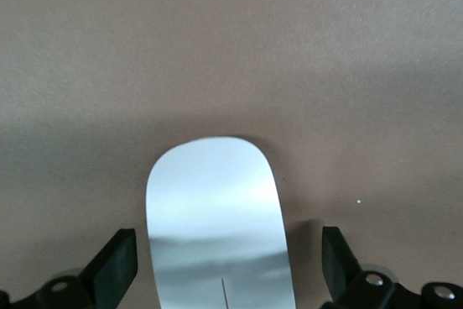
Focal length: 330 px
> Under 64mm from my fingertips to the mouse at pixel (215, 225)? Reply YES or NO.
YES.
